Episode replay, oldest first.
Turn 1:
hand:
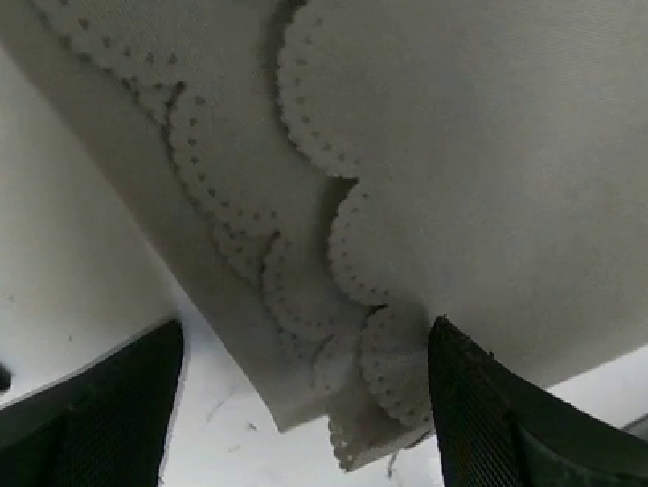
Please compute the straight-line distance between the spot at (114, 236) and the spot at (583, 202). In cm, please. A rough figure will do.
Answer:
Approx. 11cm
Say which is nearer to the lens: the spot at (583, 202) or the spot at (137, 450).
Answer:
The spot at (137, 450)
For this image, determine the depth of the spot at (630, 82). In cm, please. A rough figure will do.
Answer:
Approx. 14cm
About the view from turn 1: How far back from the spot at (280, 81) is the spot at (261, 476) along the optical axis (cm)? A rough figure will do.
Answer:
Approx. 8cm
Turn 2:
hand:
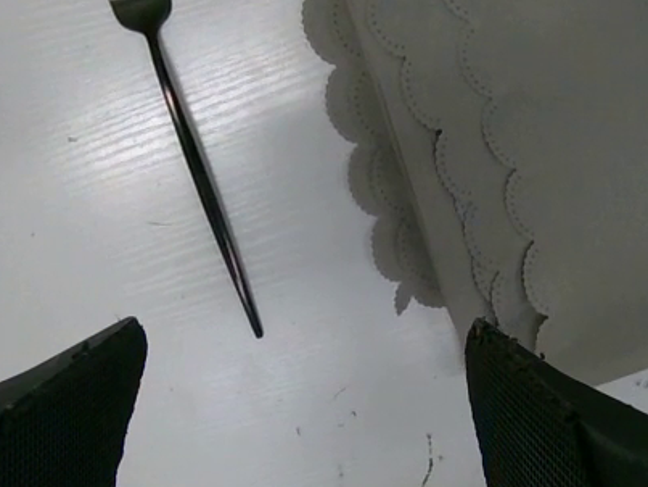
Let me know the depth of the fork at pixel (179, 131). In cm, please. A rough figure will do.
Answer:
Approx. 30cm
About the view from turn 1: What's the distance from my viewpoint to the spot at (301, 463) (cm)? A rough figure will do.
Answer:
Approx. 20cm
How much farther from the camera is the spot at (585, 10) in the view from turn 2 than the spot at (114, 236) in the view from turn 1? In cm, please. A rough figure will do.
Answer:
15cm
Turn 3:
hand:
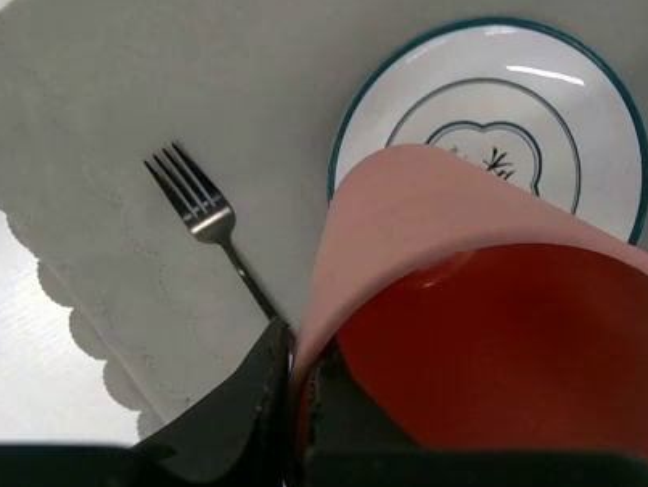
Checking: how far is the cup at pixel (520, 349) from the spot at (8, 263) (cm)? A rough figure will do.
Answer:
Approx. 30cm
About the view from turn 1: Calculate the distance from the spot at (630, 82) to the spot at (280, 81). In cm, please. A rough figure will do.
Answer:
Approx. 8cm
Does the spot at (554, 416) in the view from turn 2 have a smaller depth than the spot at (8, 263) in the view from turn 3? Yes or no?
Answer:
Yes
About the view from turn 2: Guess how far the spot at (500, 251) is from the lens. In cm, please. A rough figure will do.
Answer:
Approx. 30cm
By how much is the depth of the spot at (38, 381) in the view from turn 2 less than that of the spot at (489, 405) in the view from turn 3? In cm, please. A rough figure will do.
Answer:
7cm
